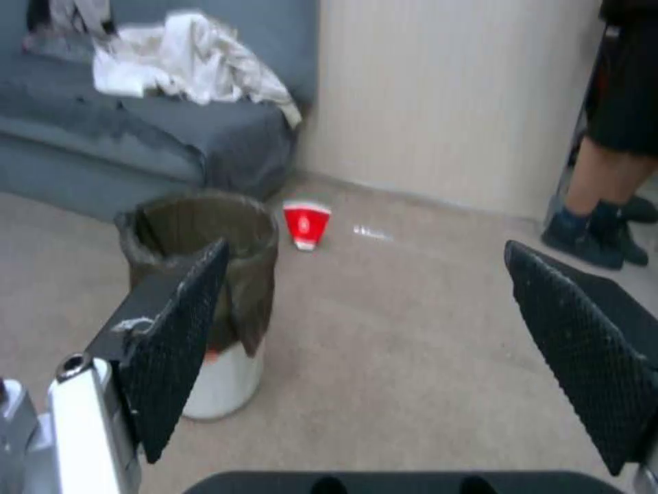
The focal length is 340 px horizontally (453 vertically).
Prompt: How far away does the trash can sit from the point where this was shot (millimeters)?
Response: Its depth is about 524 millimetres.

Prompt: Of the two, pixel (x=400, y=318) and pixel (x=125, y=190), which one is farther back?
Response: Pixel (x=125, y=190), it's more distant.

